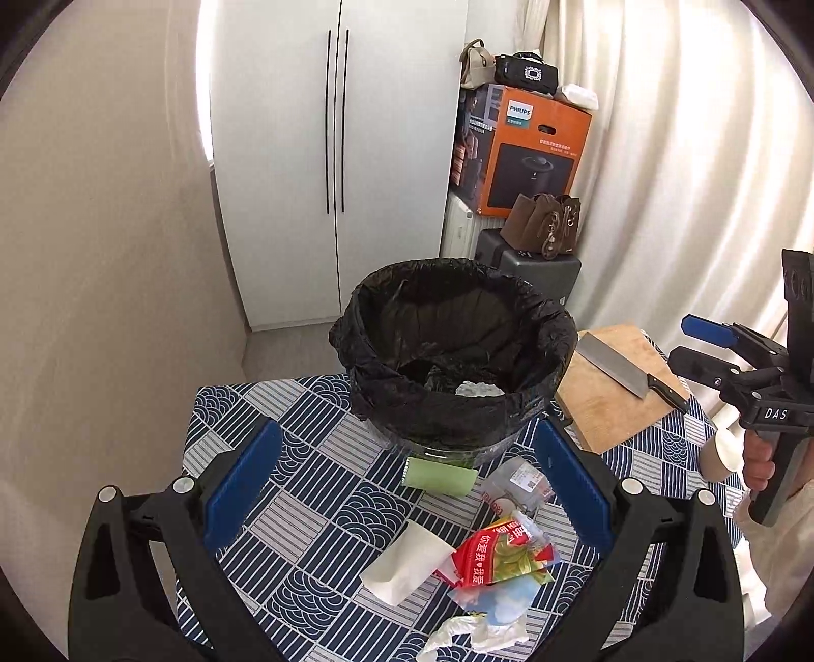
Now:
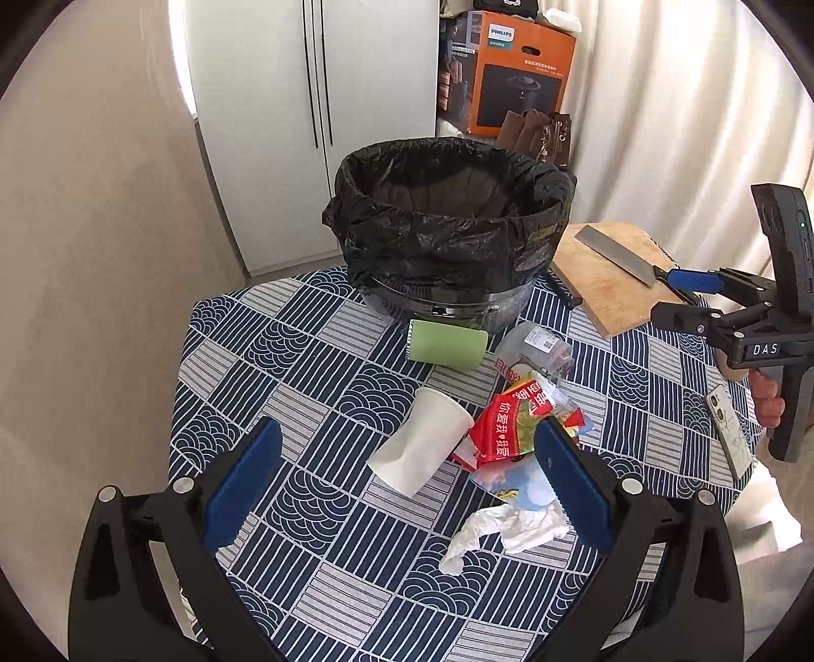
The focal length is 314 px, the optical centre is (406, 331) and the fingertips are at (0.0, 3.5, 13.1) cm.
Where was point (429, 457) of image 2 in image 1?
[415, 577]
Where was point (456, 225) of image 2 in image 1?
[458, 402]
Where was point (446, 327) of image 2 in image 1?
[439, 465]
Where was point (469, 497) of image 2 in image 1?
[445, 606]
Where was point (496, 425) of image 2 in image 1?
[475, 554]
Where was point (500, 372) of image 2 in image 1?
[485, 501]
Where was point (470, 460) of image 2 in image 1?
[450, 575]
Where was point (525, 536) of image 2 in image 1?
[491, 641]
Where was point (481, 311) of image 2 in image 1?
[473, 455]
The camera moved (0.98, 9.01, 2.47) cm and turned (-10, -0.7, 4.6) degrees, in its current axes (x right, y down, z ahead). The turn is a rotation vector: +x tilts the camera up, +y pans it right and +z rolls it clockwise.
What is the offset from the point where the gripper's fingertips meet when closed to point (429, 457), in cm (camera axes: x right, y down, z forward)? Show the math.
In image 1: (415, 577)
Lens distortion: too large to triangulate
Estimated depth ≈ 24.9 cm
Right of the camera ≈ 2.0 cm
Down from the camera ≈ 10.5 cm
Offset = (right, down, depth) - fingertips = (2.0, 10.5, 24.9) - (0.0, 3.5, 13.1) = (2.0, 7.0, 11.8) cm
Between the fingers? no
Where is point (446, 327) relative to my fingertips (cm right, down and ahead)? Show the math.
In image 1: (439, 465)
Lens distortion: too large to triangulate
Estimated depth ≈ 31.8 cm
Right of the camera = (x - centre x) × depth / focal length = (446 - 406) × 31.8 / 314 = 4.1 cm
Down from the camera = (y - centre y) × depth / focal length = (327 - 331) × 31.8 / 314 = -0.4 cm
Offset = (right, down, depth) - fingertips = (4.1, -0.4, 31.8) - (0.0, 3.5, 13.1) = (4.1, -3.9, 18.7) cm
Between the fingers? no
